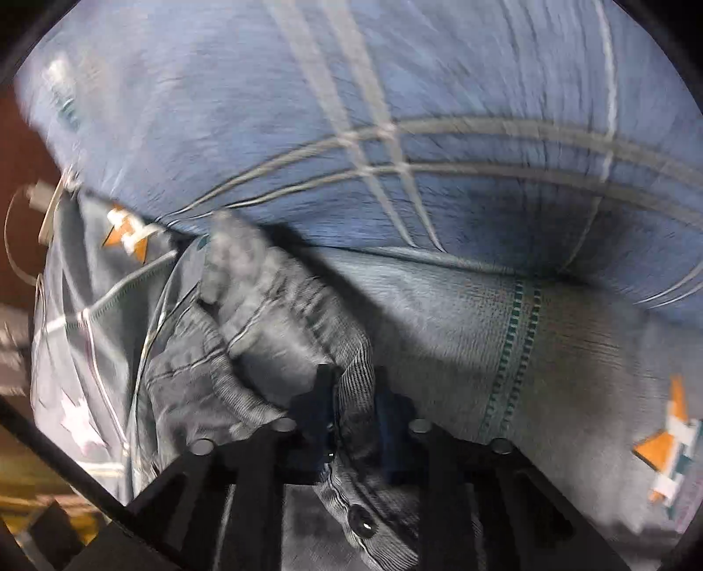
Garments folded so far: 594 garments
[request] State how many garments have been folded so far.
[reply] So far, 594 garments have been folded.
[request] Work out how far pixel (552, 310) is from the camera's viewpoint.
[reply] approximately 11.7 cm
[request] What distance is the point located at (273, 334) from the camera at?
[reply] approximately 14.9 cm
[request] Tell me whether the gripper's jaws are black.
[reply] Yes, they are.
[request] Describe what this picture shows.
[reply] A black gripper reaches toward a crumpled dark grey denim-like garment with a button, lying on grey fabric with star shapes beside a blue fabric with pale crossing stripes.
